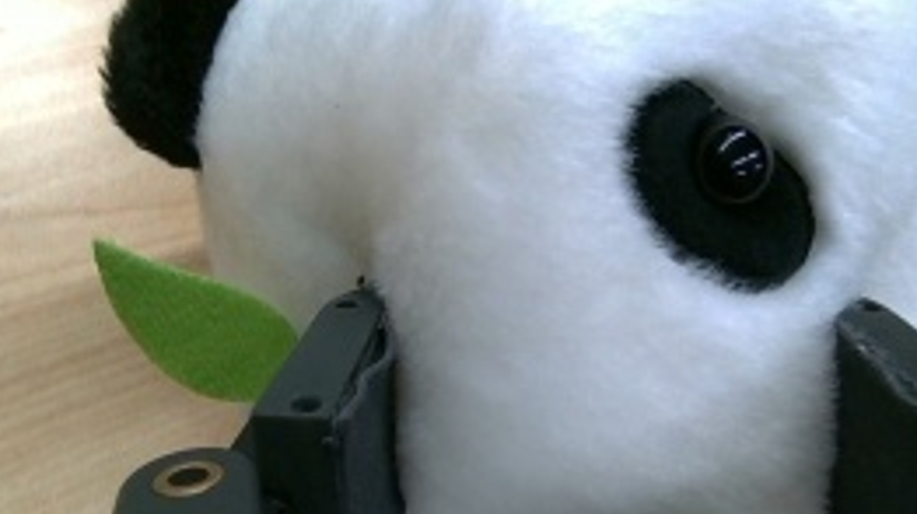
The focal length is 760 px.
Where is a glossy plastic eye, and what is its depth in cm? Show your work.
Location: (736, 159)
Opposite edges: (700, 132), (761, 194)
Span in pixels = √((761 - 700)² + (194 - 132)²) = 87 px
Actual span ≈ 1.1 cm
Depth = focal length · actual span / span in pixels = 760 · 1.1 / 87 = 9.6 cm
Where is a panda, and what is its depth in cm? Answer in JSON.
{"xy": [642, 131], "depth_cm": 9.2}
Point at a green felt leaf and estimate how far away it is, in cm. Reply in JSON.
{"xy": [215, 337], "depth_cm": 13.4}
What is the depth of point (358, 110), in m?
0.107
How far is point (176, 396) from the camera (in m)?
0.143
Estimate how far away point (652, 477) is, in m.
0.094
